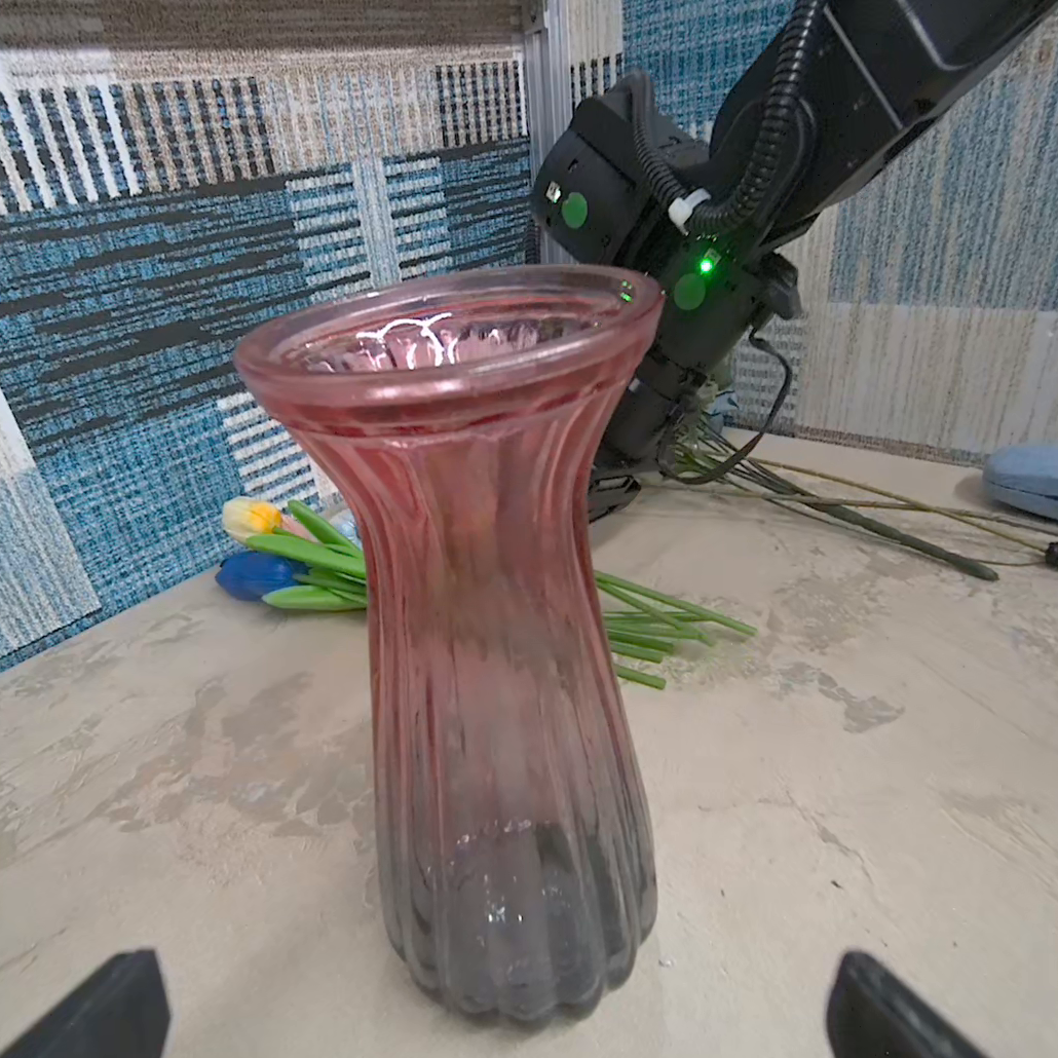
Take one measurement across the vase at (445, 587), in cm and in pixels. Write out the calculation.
Actual size ≈ 21.6 cm
Endpoints: (442, 1000), (448, 276)
Apparent size = √((448 - 442)² + (1000 - 276)²) = 724 px
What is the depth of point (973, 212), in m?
0.526
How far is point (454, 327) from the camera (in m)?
0.199
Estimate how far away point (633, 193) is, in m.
0.342
